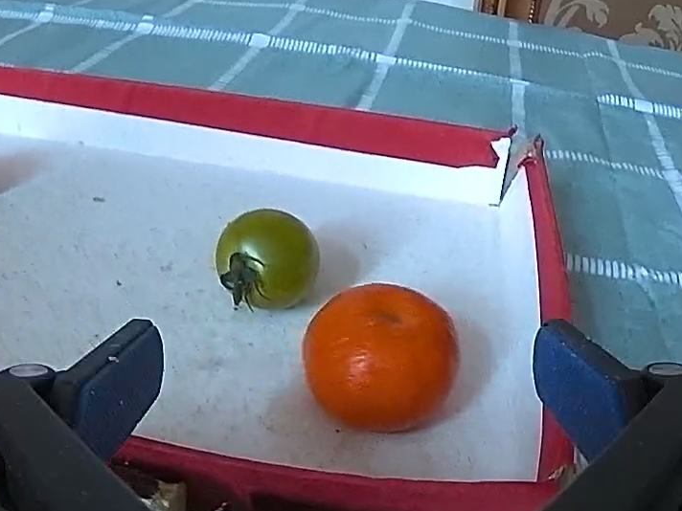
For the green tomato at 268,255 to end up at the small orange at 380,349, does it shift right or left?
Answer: Right.
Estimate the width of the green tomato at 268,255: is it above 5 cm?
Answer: No.
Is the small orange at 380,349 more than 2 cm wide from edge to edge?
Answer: Yes.
